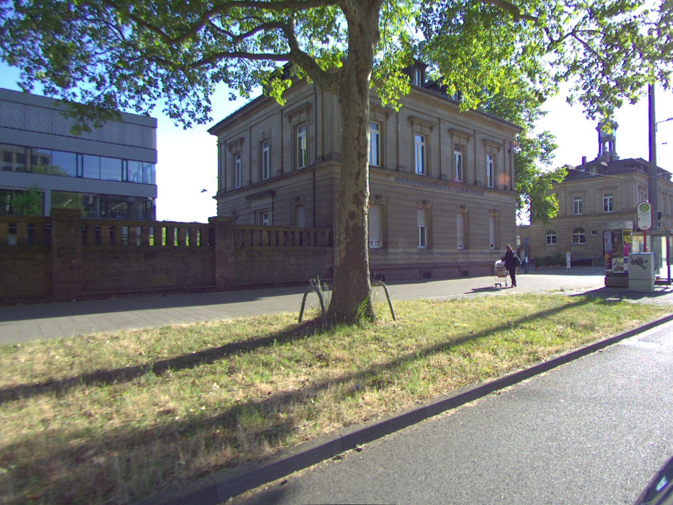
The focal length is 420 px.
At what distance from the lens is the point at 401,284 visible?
17.7m

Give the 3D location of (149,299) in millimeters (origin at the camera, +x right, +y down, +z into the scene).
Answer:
(-5453, 1319, 12378)

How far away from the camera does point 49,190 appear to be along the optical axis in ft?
133

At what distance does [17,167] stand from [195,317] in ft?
134

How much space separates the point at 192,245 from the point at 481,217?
1763cm

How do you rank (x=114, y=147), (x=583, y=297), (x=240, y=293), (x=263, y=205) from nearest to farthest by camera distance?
(x=583, y=297) → (x=240, y=293) → (x=263, y=205) → (x=114, y=147)

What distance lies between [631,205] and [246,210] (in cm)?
4382

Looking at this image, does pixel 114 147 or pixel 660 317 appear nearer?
pixel 660 317

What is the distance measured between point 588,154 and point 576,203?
9041mm

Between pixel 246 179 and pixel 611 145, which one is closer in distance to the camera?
pixel 246 179

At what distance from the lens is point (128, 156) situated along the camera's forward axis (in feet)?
147

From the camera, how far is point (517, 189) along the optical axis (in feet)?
109

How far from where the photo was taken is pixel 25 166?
39566 millimetres

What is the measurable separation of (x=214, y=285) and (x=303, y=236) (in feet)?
13.9

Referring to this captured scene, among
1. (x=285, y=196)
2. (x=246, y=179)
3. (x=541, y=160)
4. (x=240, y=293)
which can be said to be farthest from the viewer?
(x=541, y=160)

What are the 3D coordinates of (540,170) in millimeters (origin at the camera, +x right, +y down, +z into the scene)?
(18648, -7239, 37420)

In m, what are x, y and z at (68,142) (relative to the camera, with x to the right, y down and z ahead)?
(-26.08, -10.37, 41.55)

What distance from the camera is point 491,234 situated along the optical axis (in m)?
26.5

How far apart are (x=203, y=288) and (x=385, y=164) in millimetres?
10581

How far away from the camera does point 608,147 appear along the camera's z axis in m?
52.2

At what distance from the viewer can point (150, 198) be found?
42895 mm

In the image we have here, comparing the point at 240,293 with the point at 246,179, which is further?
the point at 246,179

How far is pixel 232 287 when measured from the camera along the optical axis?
50.1 feet
